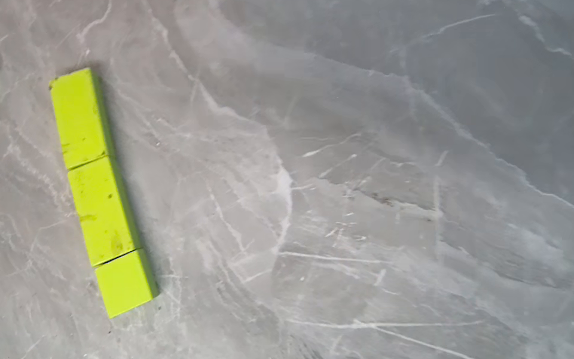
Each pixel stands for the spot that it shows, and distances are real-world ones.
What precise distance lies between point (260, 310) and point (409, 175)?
5.04 inches

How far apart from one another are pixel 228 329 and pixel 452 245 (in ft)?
0.50

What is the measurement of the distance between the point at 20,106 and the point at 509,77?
0.35m

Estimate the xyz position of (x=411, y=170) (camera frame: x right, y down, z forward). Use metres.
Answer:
(0.081, -0.006, 0.276)

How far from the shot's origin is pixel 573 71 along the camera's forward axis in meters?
0.29

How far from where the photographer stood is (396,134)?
0.28 meters

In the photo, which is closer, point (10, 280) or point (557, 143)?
point (10, 280)

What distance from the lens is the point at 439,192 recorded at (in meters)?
0.27

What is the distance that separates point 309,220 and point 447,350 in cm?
11.1

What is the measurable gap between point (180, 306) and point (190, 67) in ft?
0.50

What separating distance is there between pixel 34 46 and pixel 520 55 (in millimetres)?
349

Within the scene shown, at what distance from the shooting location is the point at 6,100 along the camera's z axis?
274 millimetres

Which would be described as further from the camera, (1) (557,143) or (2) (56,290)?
(1) (557,143)

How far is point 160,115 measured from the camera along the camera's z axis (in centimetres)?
27.6

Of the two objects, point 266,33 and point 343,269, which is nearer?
point 343,269

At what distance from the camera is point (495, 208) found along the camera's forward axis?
0.27 meters

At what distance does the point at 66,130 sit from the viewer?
10.16 inches

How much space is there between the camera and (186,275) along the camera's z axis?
0.860 ft

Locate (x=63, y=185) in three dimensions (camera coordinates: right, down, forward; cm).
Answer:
(-15.6, 0.4, 26.7)

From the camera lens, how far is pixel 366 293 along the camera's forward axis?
0.867 ft

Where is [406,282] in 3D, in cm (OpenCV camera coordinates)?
(7.5, 6.0, 26.6)
